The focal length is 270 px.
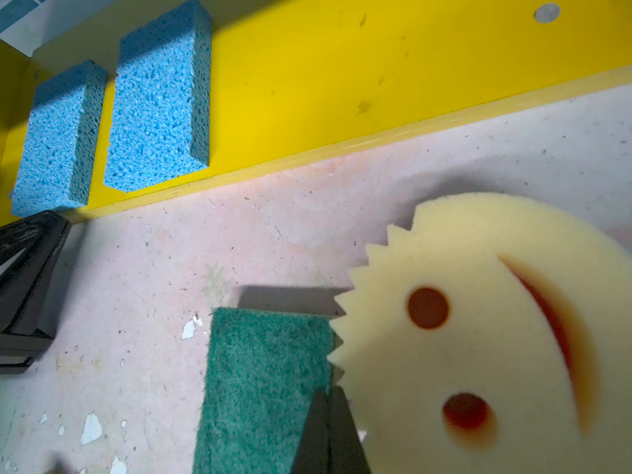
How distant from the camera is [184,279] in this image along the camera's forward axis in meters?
0.184

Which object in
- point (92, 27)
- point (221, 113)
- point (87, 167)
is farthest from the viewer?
point (92, 27)

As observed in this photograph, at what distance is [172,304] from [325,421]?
14.9 cm

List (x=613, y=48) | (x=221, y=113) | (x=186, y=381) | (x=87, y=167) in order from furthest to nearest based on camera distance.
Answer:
1. (x=87, y=167)
2. (x=221, y=113)
3. (x=186, y=381)
4. (x=613, y=48)

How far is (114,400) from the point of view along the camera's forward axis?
0.184 meters

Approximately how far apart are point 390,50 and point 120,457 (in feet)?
0.939

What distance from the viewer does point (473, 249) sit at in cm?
9.1

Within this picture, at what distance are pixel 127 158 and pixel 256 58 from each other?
108 millimetres

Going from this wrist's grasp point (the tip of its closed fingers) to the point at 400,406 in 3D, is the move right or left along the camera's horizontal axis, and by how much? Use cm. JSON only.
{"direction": "right", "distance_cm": 2.7}

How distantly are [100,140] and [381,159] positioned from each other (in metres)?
0.233

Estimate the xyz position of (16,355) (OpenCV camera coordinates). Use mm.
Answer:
(-199, 74, 182)

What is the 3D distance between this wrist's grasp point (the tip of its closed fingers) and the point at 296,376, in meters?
0.033

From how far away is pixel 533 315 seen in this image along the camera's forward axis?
0.081m

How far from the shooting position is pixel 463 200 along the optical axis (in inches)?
3.75

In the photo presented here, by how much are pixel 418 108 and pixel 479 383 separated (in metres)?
0.120

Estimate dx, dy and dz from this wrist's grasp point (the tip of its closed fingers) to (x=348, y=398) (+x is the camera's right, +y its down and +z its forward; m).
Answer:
(0.010, 0.001, 0.002)

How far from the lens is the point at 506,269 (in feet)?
0.282

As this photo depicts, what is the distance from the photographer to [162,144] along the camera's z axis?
177 millimetres

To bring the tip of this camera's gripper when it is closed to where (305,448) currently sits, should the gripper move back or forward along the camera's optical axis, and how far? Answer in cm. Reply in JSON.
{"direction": "back", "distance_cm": 2.9}

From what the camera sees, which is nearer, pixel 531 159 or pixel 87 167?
pixel 531 159

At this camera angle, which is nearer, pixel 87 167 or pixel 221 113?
pixel 221 113

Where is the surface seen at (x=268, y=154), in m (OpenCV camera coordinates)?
(-0.029, -0.047, 0.166)

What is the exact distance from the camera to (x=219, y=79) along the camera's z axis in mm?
194

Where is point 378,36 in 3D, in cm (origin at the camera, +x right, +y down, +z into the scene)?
(3.6, -10.7, 15.5)

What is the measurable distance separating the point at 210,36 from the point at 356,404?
241 mm

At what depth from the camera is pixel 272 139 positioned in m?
0.167

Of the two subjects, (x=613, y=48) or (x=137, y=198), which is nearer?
(x=613, y=48)
